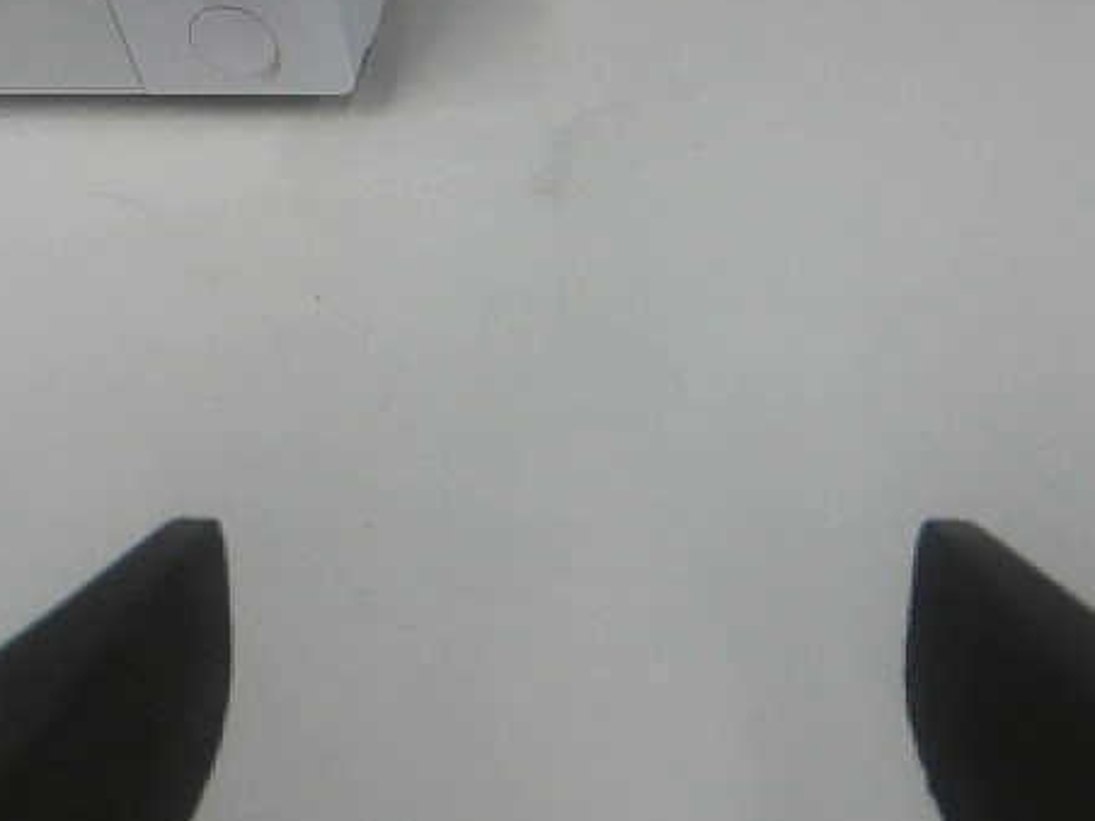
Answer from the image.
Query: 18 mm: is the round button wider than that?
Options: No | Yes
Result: Yes
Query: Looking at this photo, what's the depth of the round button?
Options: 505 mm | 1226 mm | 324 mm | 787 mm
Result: 505 mm
